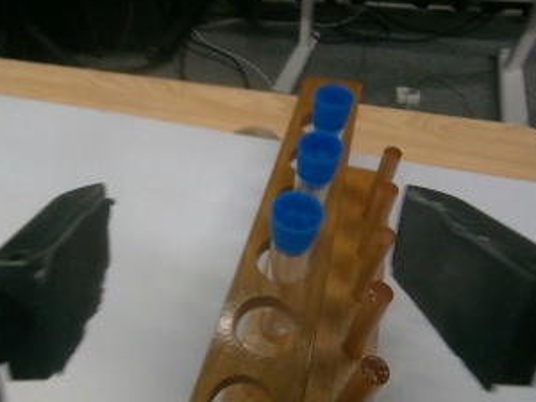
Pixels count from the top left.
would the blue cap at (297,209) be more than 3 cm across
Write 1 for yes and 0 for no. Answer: 0
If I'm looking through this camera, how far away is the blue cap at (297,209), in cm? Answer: approx. 13 cm
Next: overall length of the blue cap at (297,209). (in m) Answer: approx. 0.02 m
